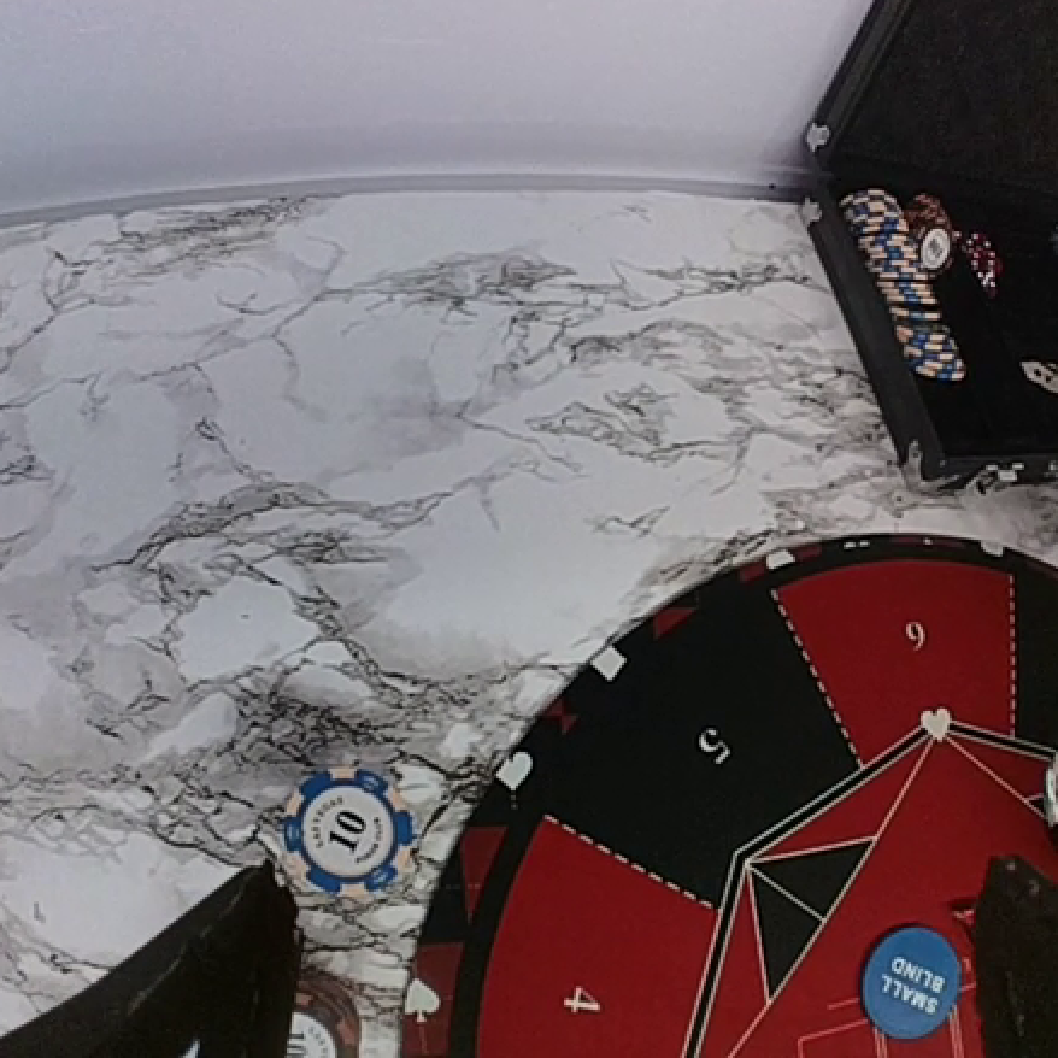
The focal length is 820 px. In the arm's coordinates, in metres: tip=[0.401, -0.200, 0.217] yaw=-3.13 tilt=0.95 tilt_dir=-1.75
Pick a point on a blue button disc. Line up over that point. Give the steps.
Blue button disc: pixel (912, 979)
Spot straight below the gripper: (492, 905)
Gap right in the image ≈ 0.172 m
Gap up in the image ≈ -0.040 m
Image right, in the arm's axes = (cos(yaw), sin(yaw)) = (cos(-3.13), sin(-3.13)) = (-1.000, -0.012)
Image up, in the arm's axes = (-sin(yaw), cos(yaw)) = (0.012, -1.000)
Move = gap right × image right + gap up × image up = 0.172 × (-1.000, -0.012) + (-0.040) × (0.012, -1.000) = (-0.172, 0.038) m
Target = tip + move = (0.401, -0.200) + (-0.172, 0.038) = (0.229, -0.162) m
Length of the move = √((-0.172)² + 0.038²) = 0.176 m
Lined up before the move (within 0.02 m)? 0.176 ≥ 0.02, so no
